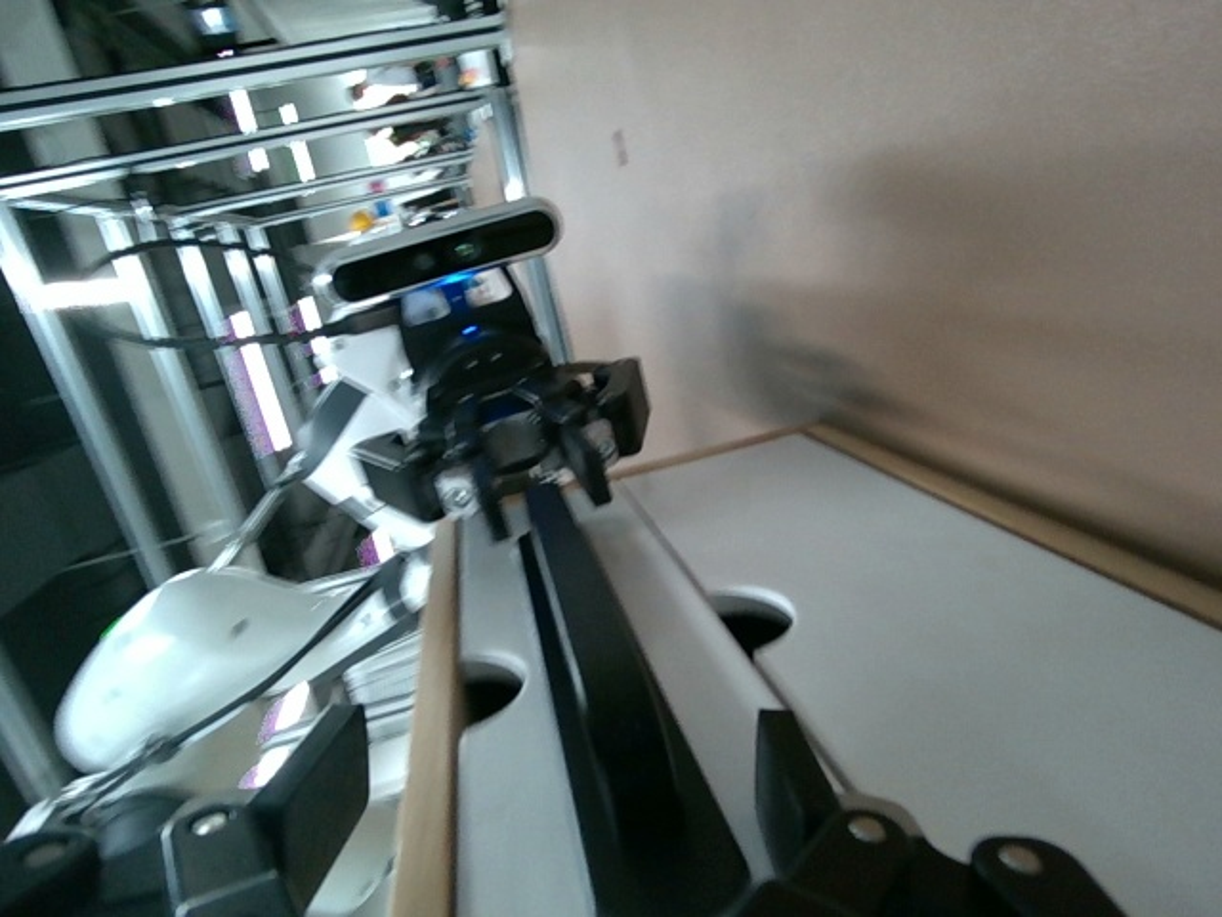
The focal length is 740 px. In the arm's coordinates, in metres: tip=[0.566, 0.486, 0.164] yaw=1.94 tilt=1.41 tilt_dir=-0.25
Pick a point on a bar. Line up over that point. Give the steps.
Bar: pixel (594, 671)
Where the gripper would land: (1193, 533)
Error right in the picture: about -0.005 m
Error up in the picture: about 0.024 m (as if seen from straight overhead; perspective puts the point's pixel below the landing spot)
Picture right, in the arm's axes = (cos(yaw), sin(yaw)) = (cos(1.94), sin(1.94)) = (-0.361, 0.933)
Picture up, in the arm's axes = (-sin(yaw), cos(yaw)) = (-0.933, -0.361)
Move = error right * picture right + error up * picture up = -0.005 * (-0.361, 0.933) + 0.024 * (-0.933, -0.361) = (-0.021, -0.013) m
Target = tip + move = (0.566, 0.486) + (-0.021, -0.013) = (0.545, 0.473) m
Distance to move = sqrt((-0.021)^2 + (-0.013)^2) = 0.025 m
Already lined up (within 0.02 m)? 0.025 >= 0.02, so no
